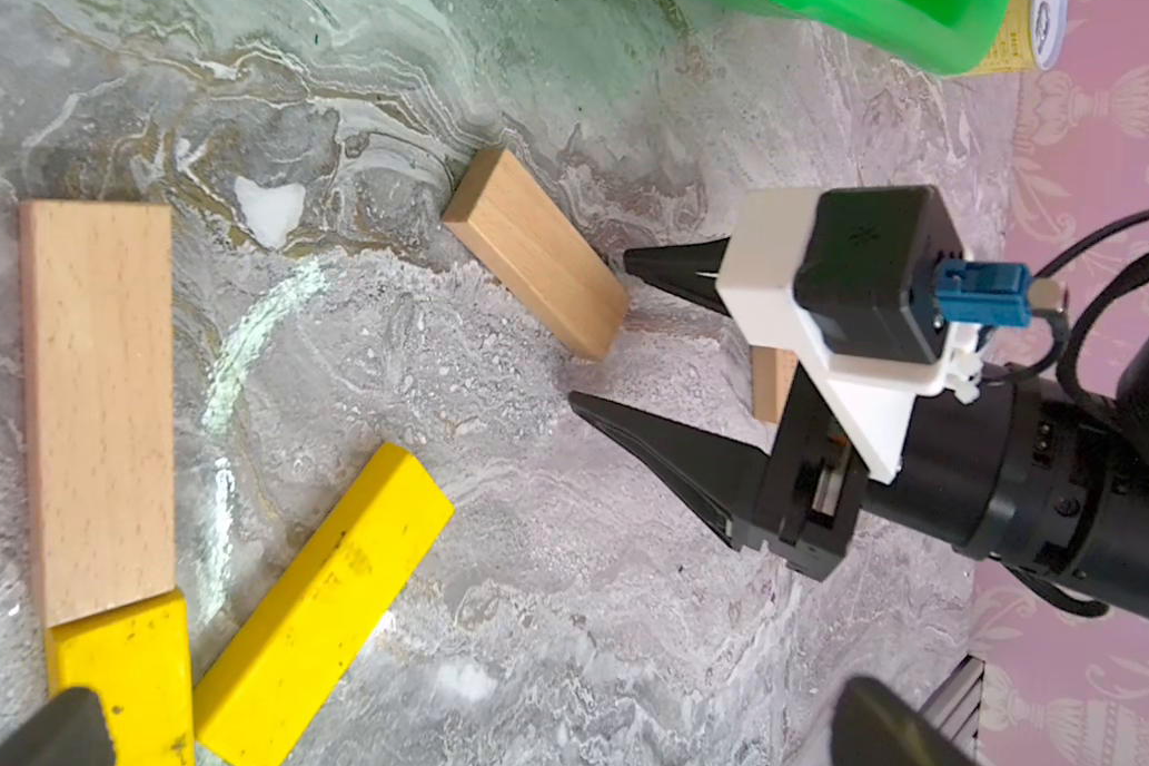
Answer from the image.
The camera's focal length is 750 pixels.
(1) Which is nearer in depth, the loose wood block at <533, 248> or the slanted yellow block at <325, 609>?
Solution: the slanted yellow block
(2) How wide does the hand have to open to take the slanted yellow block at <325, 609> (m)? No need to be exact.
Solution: ~0.03 m
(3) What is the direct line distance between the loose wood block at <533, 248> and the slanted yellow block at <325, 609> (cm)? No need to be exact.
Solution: ~13 cm
